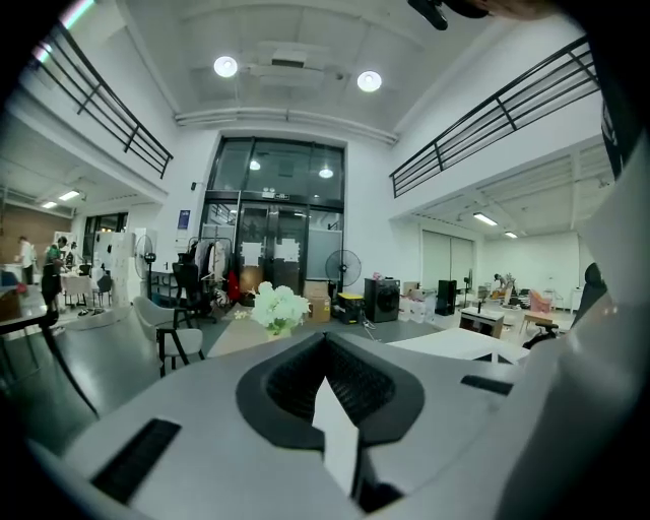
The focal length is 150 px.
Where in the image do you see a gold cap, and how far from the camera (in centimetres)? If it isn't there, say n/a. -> n/a
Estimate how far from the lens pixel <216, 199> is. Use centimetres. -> I'd estimate 341 cm.
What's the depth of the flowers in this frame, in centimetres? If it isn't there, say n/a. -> The depth is 38 cm.
